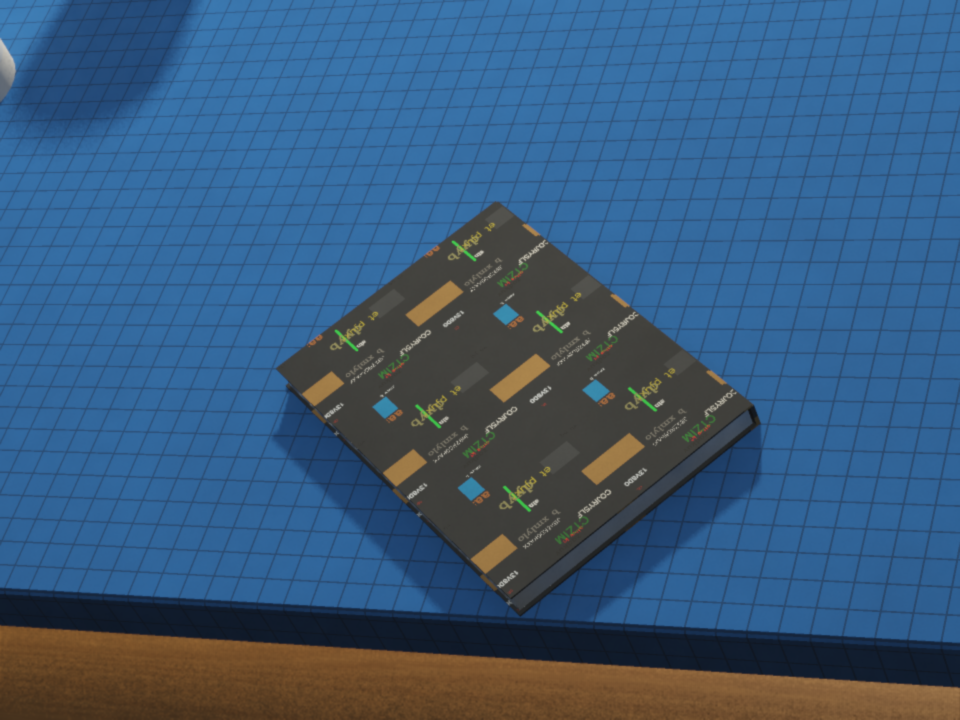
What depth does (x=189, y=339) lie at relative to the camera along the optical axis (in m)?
1.18

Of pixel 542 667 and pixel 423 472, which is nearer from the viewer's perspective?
pixel 423 472

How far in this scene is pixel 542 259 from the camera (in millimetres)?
1120

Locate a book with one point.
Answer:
(516, 404)

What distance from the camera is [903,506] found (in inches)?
38.90

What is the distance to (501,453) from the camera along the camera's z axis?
1.05 metres

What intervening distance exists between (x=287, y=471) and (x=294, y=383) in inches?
1.60

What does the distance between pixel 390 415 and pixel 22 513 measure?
0.18 m

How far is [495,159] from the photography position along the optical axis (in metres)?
1.19

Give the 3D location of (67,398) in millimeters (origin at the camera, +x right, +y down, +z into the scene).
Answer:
(-190, 18, 1177)

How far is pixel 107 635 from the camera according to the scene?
2.02 m

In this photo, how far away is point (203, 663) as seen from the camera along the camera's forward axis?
1.97m

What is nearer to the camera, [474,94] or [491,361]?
[491,361]

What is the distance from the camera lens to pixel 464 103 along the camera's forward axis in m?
1.22

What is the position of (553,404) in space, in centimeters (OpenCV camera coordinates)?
(3.1, 1.9, 106.2)

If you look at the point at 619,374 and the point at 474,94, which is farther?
the point at 474,94

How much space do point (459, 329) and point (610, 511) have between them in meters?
0.13

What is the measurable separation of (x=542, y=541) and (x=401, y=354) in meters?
0.13
